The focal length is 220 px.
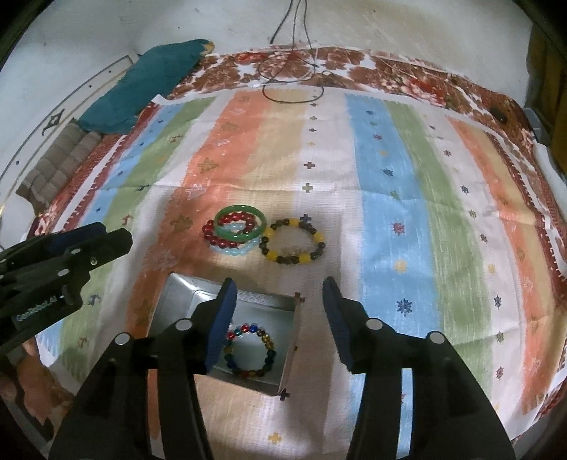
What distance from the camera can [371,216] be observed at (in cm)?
29.7

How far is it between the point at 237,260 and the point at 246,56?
885 mm

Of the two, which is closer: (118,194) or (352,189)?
(352,189)

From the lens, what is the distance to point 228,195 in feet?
1.12

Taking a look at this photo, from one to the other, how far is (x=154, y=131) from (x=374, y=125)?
58.9 cm

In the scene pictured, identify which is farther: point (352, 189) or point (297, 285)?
point (352, 189)

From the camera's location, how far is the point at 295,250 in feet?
0.93

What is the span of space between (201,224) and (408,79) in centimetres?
83.0

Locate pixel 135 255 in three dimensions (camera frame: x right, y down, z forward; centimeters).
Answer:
(-23.3, 3.8, 28.8)

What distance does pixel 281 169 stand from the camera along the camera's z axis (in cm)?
36.4

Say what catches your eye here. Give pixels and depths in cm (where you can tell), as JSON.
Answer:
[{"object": "green jade bangle", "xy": [241, 223]}, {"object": "square metal tin", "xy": [177, 294], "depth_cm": 21.9}, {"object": "multicoloured bead bracelet", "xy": [250, 350]}]

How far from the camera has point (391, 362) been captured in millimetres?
55

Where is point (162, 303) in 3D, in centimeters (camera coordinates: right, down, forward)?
(-12.7, 7.5, 19.6)

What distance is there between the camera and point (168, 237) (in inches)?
11.90

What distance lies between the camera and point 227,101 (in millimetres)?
525

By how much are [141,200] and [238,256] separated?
9.48 inches

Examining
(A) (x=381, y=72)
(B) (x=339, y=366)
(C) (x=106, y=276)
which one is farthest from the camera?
(A) (x=381, y=72)

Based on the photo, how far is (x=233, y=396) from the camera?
0.19 meters
